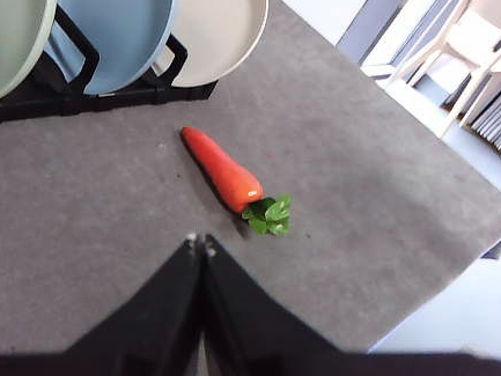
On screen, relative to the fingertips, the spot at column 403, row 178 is higher.
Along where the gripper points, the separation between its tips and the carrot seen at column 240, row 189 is 0.396m.
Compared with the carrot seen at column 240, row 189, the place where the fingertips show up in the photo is lower.
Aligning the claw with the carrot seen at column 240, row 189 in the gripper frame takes 0.042m to the right and 0.168m down.
